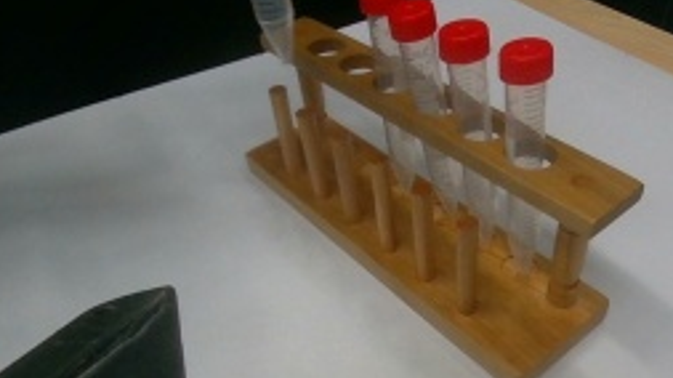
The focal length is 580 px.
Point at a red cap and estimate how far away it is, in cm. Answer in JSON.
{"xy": [525, 54], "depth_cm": 21.6}
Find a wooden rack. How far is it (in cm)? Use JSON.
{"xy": [512, 315], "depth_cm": 27.8}
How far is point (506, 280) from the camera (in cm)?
29.4
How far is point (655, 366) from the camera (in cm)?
27.3
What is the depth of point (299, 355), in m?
0.287
